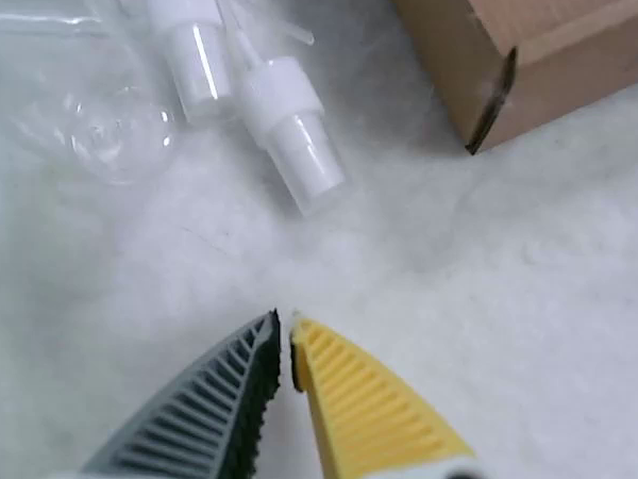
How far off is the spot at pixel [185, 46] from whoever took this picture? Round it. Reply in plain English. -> Estimated at 7 inches.
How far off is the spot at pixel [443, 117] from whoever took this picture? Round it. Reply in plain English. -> Estimated at 6 inches.
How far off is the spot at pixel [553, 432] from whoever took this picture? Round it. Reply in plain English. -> Estimated at 6 inches.
